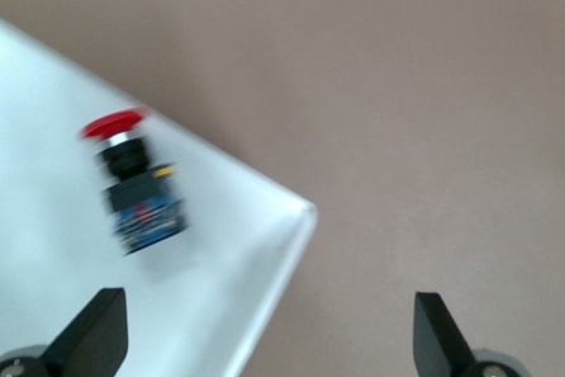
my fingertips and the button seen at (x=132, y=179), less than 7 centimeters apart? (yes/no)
no
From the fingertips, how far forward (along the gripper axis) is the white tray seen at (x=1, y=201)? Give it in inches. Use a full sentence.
Along the tool axis, the white tray seen at (x=1, y=201) sits beyond the tool tip by 5.9 inches.
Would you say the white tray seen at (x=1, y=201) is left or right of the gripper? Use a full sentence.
The white tray seen at (x=1, y=201) lies to the gripper's left.
